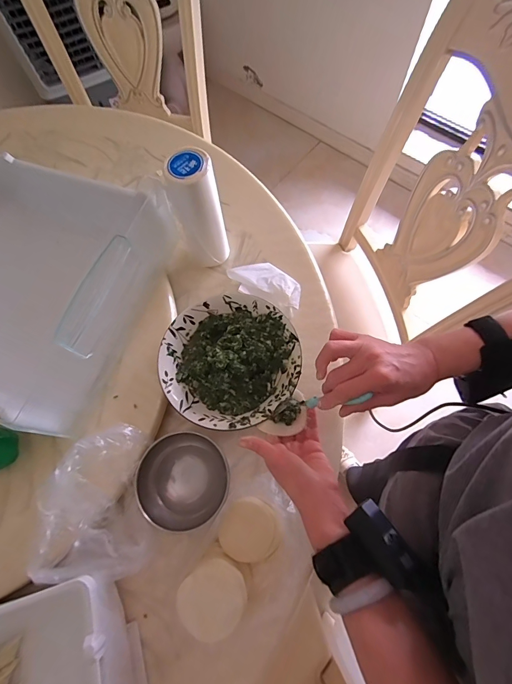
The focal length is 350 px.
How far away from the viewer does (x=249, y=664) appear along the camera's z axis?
17.69 inches

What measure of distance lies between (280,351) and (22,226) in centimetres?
51.8

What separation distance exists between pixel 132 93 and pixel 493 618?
1291 mm

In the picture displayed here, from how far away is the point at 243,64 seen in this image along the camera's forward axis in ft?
4.836

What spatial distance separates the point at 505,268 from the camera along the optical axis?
136.4cm

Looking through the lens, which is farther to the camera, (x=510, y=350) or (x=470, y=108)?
(x=470, y=108)

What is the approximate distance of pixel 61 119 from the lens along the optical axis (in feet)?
2.471

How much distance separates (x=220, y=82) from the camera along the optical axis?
1.594 m

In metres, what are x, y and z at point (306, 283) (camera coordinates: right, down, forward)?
(0.090, -0.102, 0.613)

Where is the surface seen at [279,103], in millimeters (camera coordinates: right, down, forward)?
(103, -1036, 1509)

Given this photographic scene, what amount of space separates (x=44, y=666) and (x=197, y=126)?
119.4cm

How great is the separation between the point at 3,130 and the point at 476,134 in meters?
0.938

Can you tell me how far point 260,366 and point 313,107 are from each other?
1.365 meters

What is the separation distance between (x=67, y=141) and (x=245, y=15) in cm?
100.1

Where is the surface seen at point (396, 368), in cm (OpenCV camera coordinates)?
(14.7, 2.7, 36.2)

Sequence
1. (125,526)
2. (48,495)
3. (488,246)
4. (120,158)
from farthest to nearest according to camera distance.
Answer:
1. (120,158)
2. (488,246)
3. (125,526)
4. (48,495)

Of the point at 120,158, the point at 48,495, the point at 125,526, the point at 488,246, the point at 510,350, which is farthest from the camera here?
the point at 120,158

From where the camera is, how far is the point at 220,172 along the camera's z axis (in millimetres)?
681

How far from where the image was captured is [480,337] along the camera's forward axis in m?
0.360

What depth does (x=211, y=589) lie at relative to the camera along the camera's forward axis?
40.7cm

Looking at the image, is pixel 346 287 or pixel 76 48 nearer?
pixel 346 287

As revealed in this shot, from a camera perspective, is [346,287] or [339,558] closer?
[339,558]

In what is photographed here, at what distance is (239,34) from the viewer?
1.363 meters
